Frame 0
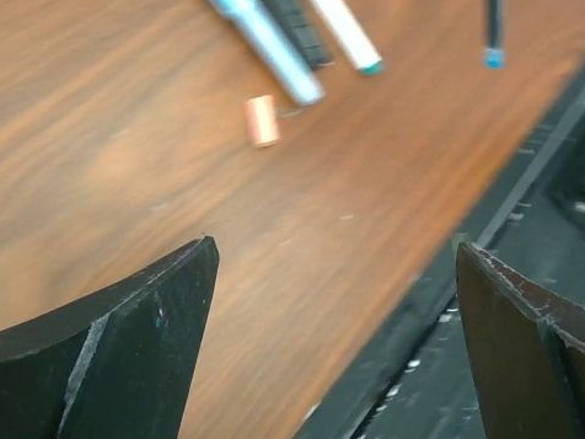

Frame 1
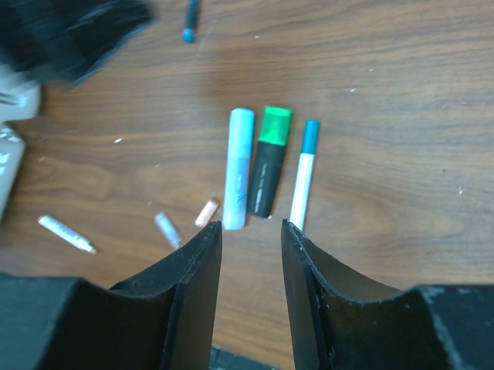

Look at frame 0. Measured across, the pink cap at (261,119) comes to 0.020m.
